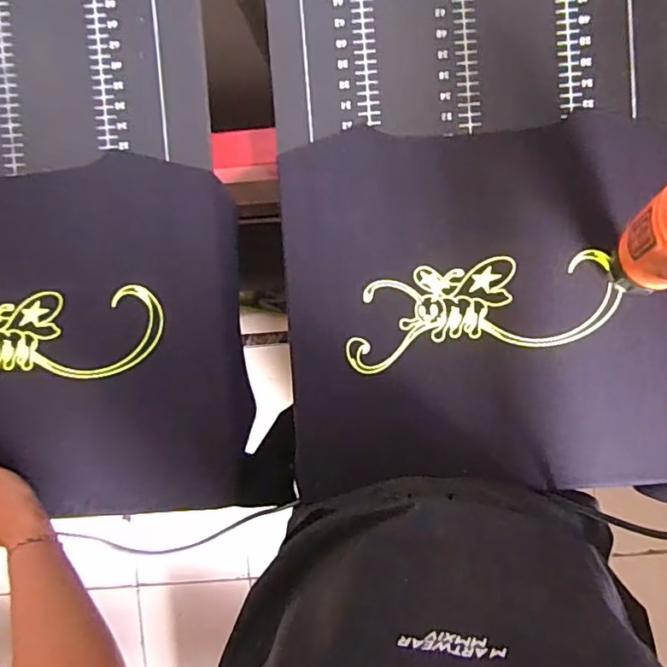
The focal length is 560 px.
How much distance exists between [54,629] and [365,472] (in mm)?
309

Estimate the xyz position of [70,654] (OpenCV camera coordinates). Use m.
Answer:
(-0.222, 0.274, 0.481)

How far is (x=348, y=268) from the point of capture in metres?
0.583

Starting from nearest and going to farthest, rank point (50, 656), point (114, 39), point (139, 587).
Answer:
point (50, 656)
point (114, 39)
point (139, 587)

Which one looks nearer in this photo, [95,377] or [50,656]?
[50,656]

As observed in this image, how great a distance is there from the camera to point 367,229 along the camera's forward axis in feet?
1.917

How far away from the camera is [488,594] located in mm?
335

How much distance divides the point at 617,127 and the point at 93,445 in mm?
632

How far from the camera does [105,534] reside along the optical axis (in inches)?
60.25

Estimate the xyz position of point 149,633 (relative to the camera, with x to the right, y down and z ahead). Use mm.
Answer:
(-524, 867, 1614)

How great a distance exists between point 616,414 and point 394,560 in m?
0.306

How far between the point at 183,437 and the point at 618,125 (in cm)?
55.2

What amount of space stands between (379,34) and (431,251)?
0.728ft

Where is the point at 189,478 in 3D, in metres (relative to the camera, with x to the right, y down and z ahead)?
(-0.154, 0.159, 0.614)

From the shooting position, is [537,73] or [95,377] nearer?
[537,73]

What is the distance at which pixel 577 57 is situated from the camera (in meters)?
0.557

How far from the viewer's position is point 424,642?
11.88 inches

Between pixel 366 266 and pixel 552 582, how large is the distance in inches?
13.85

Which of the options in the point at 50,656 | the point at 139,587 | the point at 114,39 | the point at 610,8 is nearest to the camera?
the point at 50,656

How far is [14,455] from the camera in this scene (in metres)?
0.625

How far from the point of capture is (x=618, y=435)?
0.540 metres

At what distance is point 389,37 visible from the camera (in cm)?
58.4
